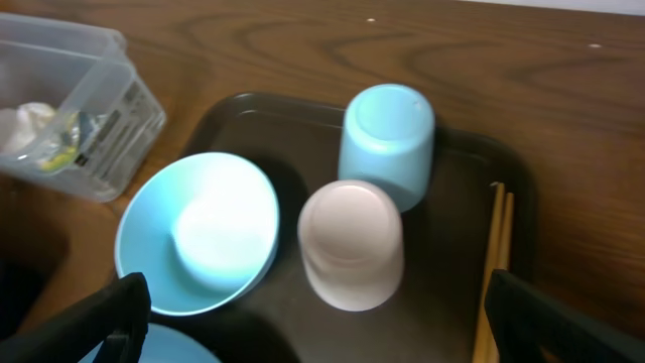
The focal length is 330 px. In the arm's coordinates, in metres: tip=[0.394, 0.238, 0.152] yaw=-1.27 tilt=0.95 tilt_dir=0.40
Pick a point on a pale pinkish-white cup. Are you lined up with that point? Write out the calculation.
Pale pinkish-white cup: at (350, 230)
Going straight down, the gripper lands at: (351, 337)
Offset right in the picture ≈ 0.006 m
Offset up in the picture ≈ 0.047 m
Picture right, in the arm's axes = (cos(yaw), sin(yaw)) = (cos(-1.27), sin(-1.27)) = (0.296, -0.955)
Picture up, in the arm's axes = (-sin(yaw), cos(yaw)) = (0.955, 0.296)
Move = offset right * picture right + offset up * picture up = 0.006 * (0.296, -0.955) + 0.047 * (0.955, 0.296) = (0.047, 0.008) m
Target = tip + move = (0.394, 0.238) + (0.047, 0.008) = (0.441, 0.246) m
Length of the move = sqrt(0.047^2 + 0.008^2) = 0.048 m
Lined up (within 0.02 m)? 0.048 >= 0.02, so no
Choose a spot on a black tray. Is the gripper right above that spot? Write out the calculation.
Black tray: at (278, 326)
Going straight down, the gripper lands at: (351, 337)
Offset right in the picture ≈ -0.053 m
Offset up in the picture ≈ 0.008 m
Picture right, in the arm's axes = (cos(yaw), sin(yaw)) = (cos(-1.27), sin(-1.27)) = (0.296, -0.955)
Picture up, in the arm's axes = (-sin(yaw), cos(yaw)) = (0.955, 0.296)
Move = offset right * picture right + offset up * picture up = -0.053 * (0.296, -0.955) + 0.008 * (0.955, 0.296) = (-0.008, 0.053) m
Target = tip + move = (0.394, 0.238) + (-0.008, 0.053) = (0.386, 0.291) m
Length of the move = sqrt((-0.008)^2 + 0.053^2) = 0.054 m
Lined up (within 0.02 m)? 0.054 >= 0.02, so no
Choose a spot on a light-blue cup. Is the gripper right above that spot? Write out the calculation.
Light-blue cup: at (388, 125)
Going straight down, the gripper lands at: (351, 337)
Offset right in the picture ≈ 0.033 m
Offset up in the picture ≈ 0.116 m
Picture right, in the arm's axes = (cos(yaw), sin(yaw)) = (cos(-1.27), sin(-1.27)) = (0.296, -0.955)
Picture up, in the arm's axes = (-sin(yaw), cos(yaw)) = (0.955, 0.296)
Move = offset right * picture right + offset up * picture up = 0.033 * (0.296, -0.955) + 0.116 * (0.955, 0.296) = (0.121, 0.003) m
Target = tip + move = (0.394, 0.238) + (0.121, 0.003) = (0.515, 0.241) m
Length of the move = sqrt(0.121^2 + 0.003^2) = 0.121 m
Lined up (within 0.02 m)? 0.121 >= 0.02, so no
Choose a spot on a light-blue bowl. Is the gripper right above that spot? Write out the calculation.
Light-blue bowl: at (198, 232)
Going straight down, the gripper lands at: (351, 337)
Offset right in the picture ≈ -0.127 m
Offset up in the picture ≈ 0.081 m
Picture right, in the arm's axes = (cos(yaw), sin(yaw)) = (cos(-1.27), sin(-1.27)) = (0.296, -0.955)
Picture up, in the arm's axes = (-sin(yaw), cos(yaw)) = (0.955, 0.296)
Move = offset right * picture right + offset up * picture up = -0.127 * (0.296, -0.955) + 0.081 * (0.955, 0.296) = (0.040, 0.145) m
Target = tip + move = (0.394, 0.238) + (0.040, 0.145) = (0.434, 0.383) m
Length of the move = sqrt(0.040^2 + 0.145^2) = 0.150 m
Lined up (within 0.02 m)? 0.150 >= 0.02, so no
